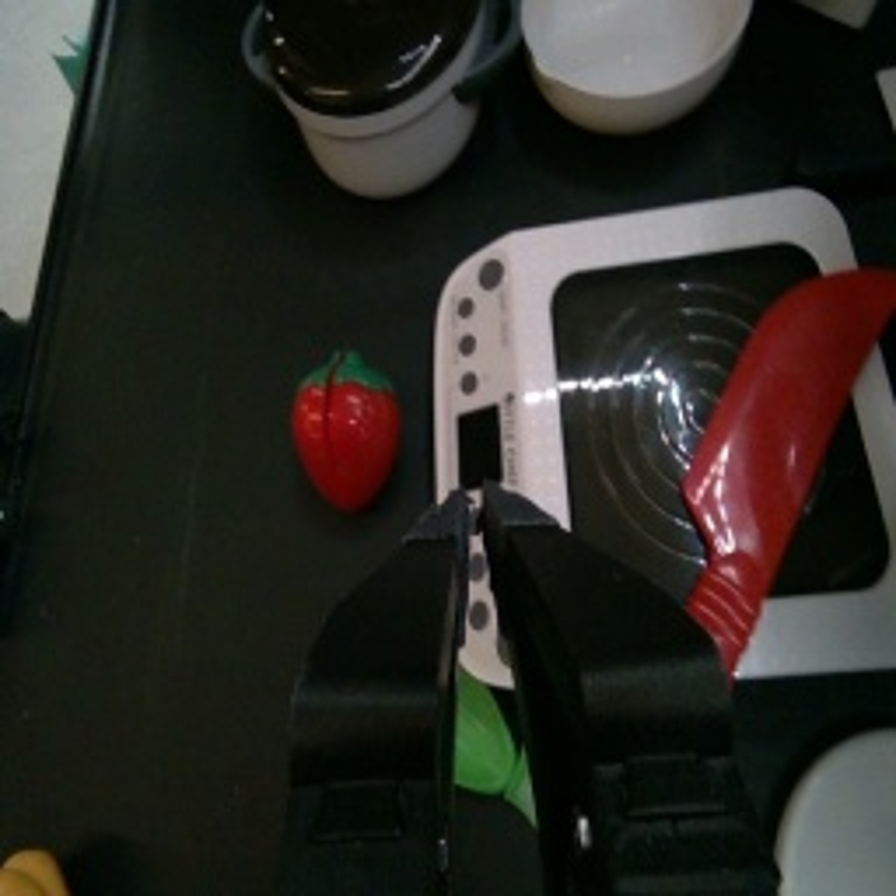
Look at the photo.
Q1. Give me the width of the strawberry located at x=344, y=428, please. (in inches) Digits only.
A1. 1.9

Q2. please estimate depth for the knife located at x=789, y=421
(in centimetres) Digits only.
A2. 20.9

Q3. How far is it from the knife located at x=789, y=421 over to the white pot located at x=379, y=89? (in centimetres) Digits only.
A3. 21.1

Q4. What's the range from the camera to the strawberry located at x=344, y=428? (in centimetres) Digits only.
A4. 23.2

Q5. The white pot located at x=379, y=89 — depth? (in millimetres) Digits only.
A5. 264

